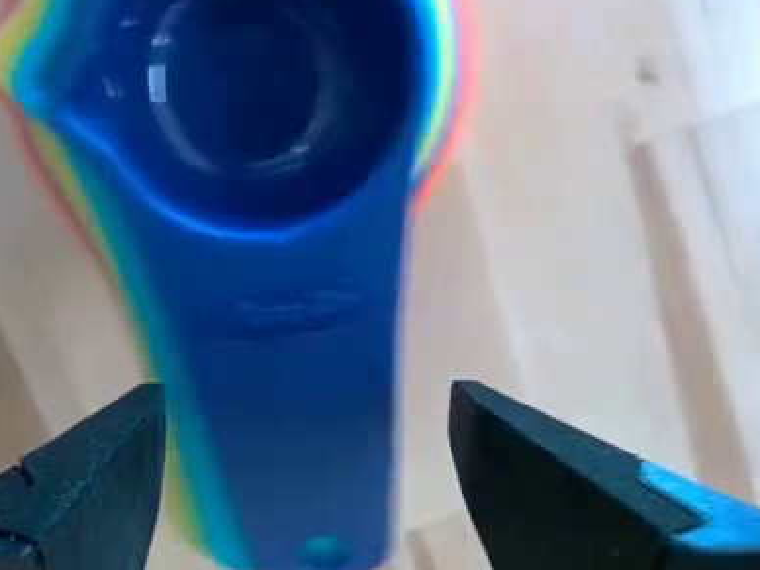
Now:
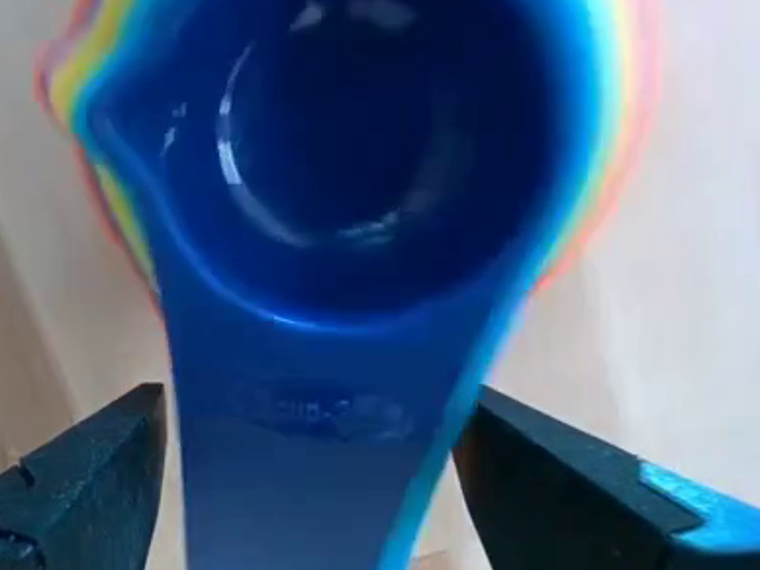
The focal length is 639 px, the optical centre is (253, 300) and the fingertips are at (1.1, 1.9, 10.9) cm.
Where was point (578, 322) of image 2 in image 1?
[465, 264]
